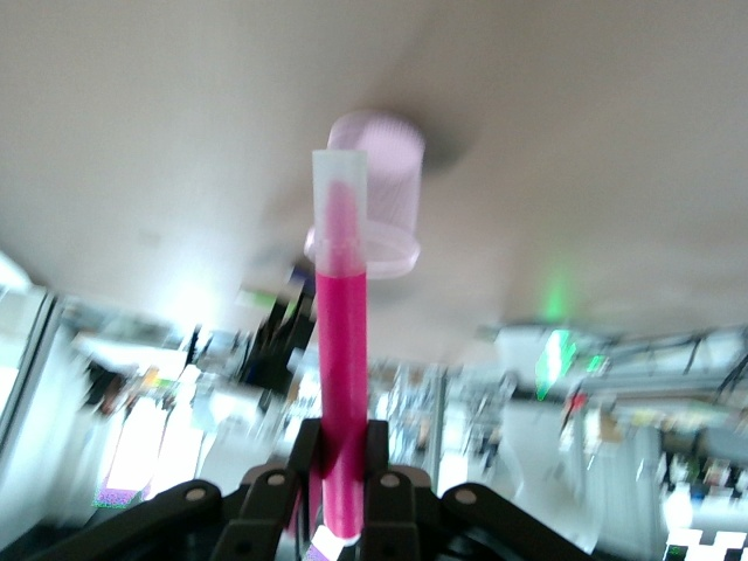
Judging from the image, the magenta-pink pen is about 122 millimetres long.
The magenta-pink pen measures 14 millimetres across.
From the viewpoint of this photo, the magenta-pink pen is 126 millimetres away.
